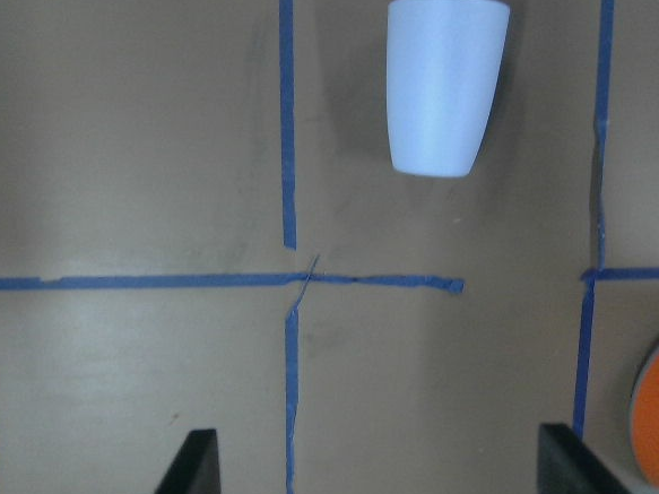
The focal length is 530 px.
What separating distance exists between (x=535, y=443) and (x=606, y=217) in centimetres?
19.5

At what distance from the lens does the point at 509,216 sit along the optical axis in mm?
401

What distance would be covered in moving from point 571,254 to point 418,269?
0.120 metres

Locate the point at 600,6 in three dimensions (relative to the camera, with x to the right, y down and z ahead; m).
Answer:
(0.199, -0.177, 0.382)

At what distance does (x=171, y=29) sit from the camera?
37.4 cm

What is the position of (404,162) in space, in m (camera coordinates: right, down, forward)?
(0.049, -0.056, 0.346)

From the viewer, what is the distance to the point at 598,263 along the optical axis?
1.340ft

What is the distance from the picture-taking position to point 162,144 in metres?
0.385

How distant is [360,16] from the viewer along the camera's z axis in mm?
379

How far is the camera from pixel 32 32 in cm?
37.1

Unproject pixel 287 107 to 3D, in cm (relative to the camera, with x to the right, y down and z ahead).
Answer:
(-3.1, -10.2, 38.5)

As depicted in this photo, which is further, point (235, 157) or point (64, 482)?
point (64, 482)

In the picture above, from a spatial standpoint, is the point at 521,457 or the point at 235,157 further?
the point at 521,457

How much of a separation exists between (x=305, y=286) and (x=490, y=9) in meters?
0.226

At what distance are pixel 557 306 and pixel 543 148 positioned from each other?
124mm

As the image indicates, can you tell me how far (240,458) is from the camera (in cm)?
42.1

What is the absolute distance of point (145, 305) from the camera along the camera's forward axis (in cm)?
40.1

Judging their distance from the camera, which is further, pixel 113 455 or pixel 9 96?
pixel 113 455

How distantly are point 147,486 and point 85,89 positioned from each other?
12.20 inches

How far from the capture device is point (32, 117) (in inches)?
14.94

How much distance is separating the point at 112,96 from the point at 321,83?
0.495 ft
